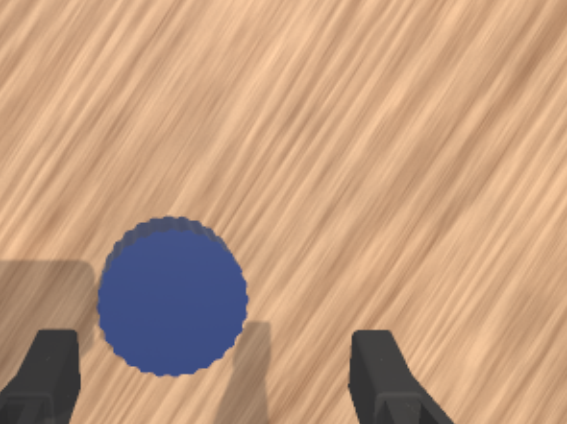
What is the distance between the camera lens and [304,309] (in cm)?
28.7

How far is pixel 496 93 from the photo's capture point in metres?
0.290

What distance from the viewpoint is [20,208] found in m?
0.251

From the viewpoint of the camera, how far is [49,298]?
0.853 feet

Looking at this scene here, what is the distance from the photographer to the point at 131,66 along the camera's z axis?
9.90 inches

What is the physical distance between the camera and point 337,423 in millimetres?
299
